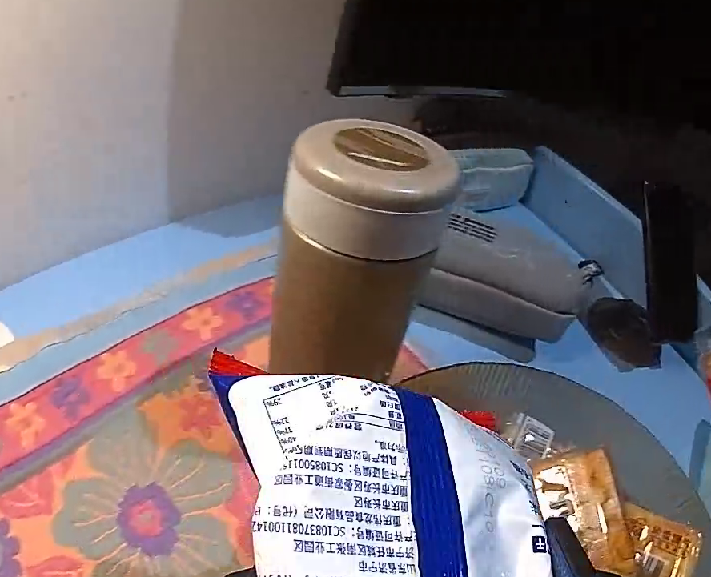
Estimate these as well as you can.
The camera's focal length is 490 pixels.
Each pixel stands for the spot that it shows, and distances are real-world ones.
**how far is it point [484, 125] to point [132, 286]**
43.9 cm

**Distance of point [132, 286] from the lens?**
39.2 cm

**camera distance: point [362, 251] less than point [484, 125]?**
Yes

